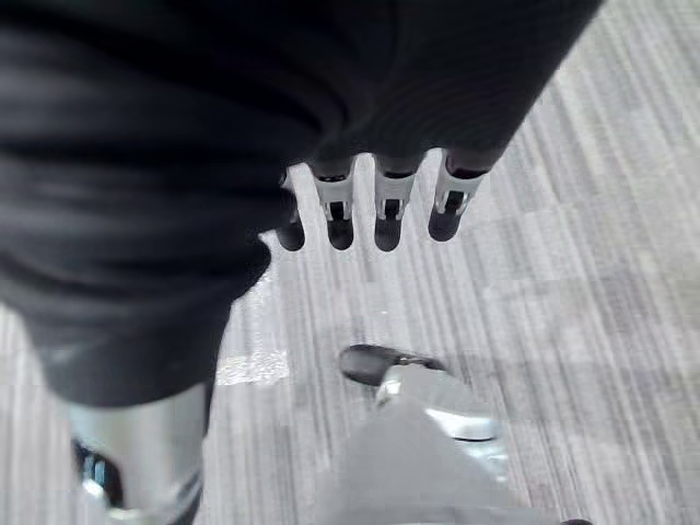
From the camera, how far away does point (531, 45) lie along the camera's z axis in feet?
0.198

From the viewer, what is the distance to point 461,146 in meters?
0.096

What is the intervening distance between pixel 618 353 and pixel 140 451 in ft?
2.150

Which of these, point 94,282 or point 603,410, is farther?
point 603,410

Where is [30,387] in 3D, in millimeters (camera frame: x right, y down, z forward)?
(-680, 244, 775)

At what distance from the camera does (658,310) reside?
52.5 centimetres

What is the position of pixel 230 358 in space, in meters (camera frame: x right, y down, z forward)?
(-0.200, 0.153, 0.668)

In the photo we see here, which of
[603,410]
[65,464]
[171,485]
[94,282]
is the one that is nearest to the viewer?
[94,282]

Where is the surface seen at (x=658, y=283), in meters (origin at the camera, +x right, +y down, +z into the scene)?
(0.498, 0.008, 0.532)

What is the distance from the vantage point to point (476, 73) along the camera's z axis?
0.067 m

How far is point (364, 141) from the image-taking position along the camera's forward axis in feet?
0.301

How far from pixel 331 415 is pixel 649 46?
2.820ft

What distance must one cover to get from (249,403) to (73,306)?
64.3 cm

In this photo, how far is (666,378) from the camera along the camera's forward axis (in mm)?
505

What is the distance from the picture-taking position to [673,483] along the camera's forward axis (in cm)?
47.8

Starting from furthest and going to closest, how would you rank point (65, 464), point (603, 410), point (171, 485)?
point (65, 464) → point (603, 410) → point (171, 485)

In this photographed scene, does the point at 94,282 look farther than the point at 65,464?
No

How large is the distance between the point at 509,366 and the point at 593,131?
432 millimetres

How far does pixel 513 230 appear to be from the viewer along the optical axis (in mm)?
597

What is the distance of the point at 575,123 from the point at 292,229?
2.252 ft

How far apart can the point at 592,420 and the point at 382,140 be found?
61.8 centimetres

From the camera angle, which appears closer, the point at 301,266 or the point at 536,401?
the point at 536,401

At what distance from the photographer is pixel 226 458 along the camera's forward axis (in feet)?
2.066
